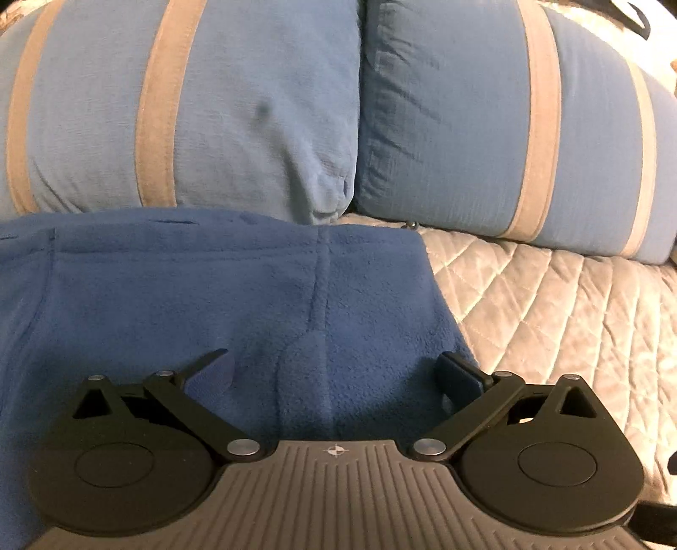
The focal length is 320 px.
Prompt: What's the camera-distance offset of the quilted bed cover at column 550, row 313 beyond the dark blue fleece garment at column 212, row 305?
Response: 71 millimetres

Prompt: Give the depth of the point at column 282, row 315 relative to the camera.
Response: 142 millimetres

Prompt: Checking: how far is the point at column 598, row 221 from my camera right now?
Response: 282 millimetres

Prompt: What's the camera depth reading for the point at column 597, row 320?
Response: 208 millimetres

